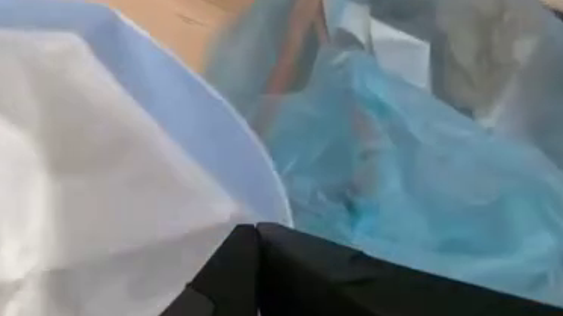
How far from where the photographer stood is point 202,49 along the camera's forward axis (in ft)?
1.328

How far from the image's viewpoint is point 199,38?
406mm

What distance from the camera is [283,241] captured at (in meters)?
0.093

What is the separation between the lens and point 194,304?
2.60 inches

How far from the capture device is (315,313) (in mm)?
74

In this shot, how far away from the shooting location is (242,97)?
386 mm

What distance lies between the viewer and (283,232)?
0.329ft

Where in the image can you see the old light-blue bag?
[433,170]

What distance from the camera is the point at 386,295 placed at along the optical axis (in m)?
0.067
